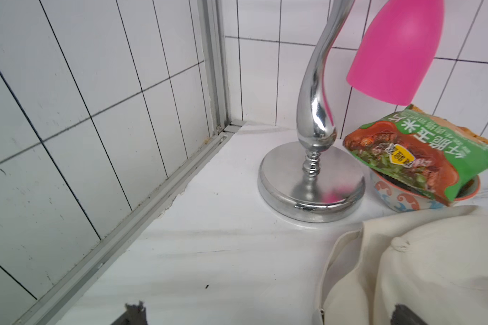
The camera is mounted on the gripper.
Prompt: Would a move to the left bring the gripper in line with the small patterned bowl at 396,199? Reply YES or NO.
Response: NO

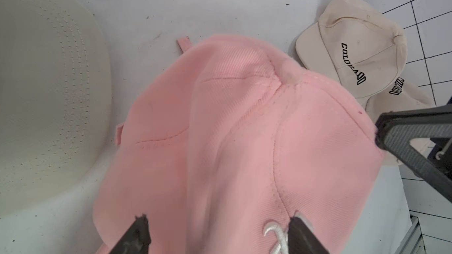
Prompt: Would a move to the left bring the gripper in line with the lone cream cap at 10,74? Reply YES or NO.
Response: YES

